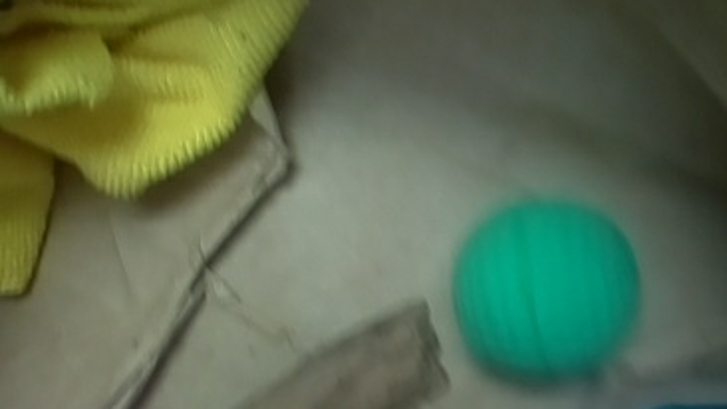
Length of the straight line joining the wood scrap at (x=326, y=394) and the green ball at (x=545, y=286) (inches)? Roughly is fine. Digits only.
Answer:
2
Depth estimate for the wood scrap, please. Report lengths in inches. Roughly is fine. Digits only.
Answer:
6
teleop here, will the green ball fit between the pads at 2.5 inches open? Write 1 for yes and 0 for no.
Answer:
1
What's the depth to the green ball (inches)? Roughly is fine. Digits only.
Answer:
6
